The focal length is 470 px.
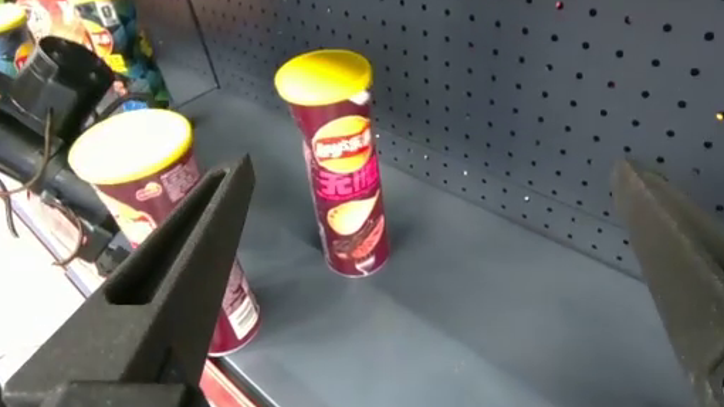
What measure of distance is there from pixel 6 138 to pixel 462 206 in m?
0.418

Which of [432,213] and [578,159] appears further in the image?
[432,213]

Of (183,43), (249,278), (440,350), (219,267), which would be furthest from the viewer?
(183,43)

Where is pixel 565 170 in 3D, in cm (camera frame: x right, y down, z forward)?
(18.7, -3.0, 40.9)

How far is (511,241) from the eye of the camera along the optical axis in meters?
0.468

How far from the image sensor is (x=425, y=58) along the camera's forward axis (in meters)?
0.455

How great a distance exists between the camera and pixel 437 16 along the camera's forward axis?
1.363 feet

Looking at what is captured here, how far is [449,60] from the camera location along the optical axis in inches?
17.12

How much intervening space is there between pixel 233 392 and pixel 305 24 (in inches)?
16.00

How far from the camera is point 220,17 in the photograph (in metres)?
0.677

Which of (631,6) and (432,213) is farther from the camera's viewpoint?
(432,213)

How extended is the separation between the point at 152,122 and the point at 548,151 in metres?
0.324

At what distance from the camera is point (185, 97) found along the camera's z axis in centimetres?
78.9

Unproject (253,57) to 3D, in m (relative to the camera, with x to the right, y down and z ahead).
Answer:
(-0.156, -0.213, 0.674)

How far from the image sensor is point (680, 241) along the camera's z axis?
89 millimetres

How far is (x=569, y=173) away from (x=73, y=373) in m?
0.412

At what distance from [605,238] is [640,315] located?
0.239 ft

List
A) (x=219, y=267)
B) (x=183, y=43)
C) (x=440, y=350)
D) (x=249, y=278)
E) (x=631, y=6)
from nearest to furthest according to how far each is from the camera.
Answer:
(x=219, y=267), (x=631, y=6), (x=440, y=350), (x=249, y=278), (x=183, y=43)

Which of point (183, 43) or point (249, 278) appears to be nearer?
point (249, 278)

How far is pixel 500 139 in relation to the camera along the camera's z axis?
44.1 cm

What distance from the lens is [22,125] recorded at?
383 mm

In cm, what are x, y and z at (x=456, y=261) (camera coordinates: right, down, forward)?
(9.5, 5.8, 45.7)

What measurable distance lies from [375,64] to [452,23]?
0.383 feet
